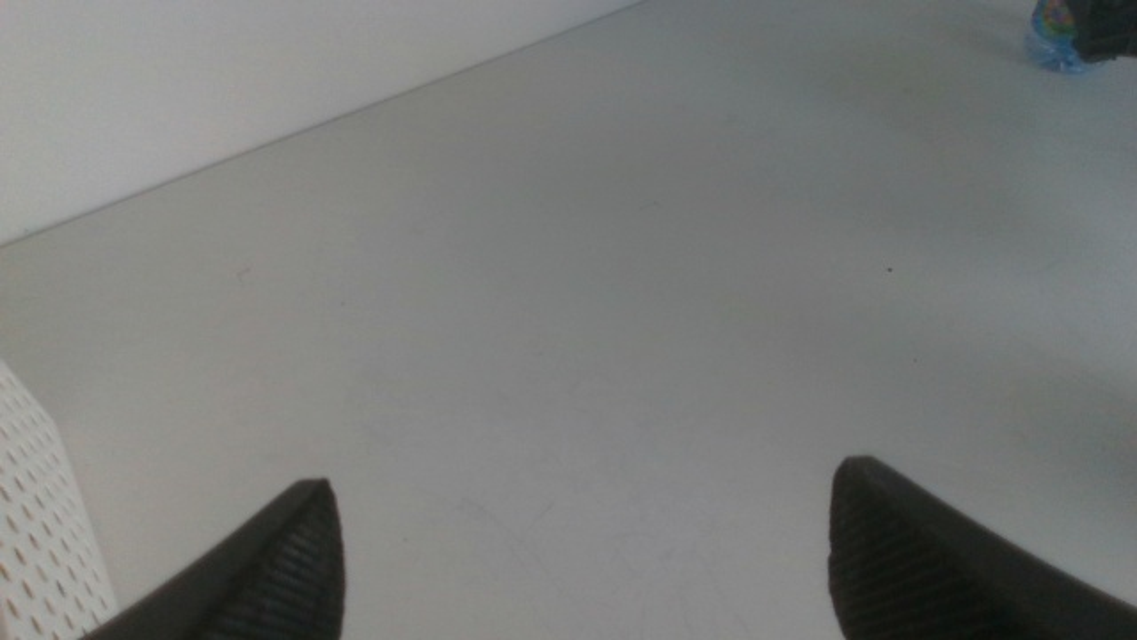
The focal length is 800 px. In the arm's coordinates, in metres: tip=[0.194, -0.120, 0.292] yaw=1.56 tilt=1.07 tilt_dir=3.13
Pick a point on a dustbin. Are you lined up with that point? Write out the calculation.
Dustbin: pixel (32, 518)
Going straight down, the gripper lands: below the image
Error right in the image ≈ -0.249 m
Error up in the image ≈ 0.117 m
Image right, in the arm's axes = (cos(yaw), sin(yaw)) = (cos(1.56), sin(1.56)) = (0.011, 1.000)
Image up, in the arm's axes = (-sin(yaw), cos(yaw)) = (-1.000, 0.011)
Move = error right · image right + error up · image up = -0.249 · (0.011, 1.000) + 0.117 · (-1.000, 0.011) = (-0.120, -0.248) m
Target = tip + move = (0.194, -0.120) + (-0.120, -0.248) = (0.074, -0.368) m
Distance to move = √((-0.120)² + (-0.248)²) = 0.276 m
Lined up (within 0.02 m)? 0.276 ≥ 0.02, so no
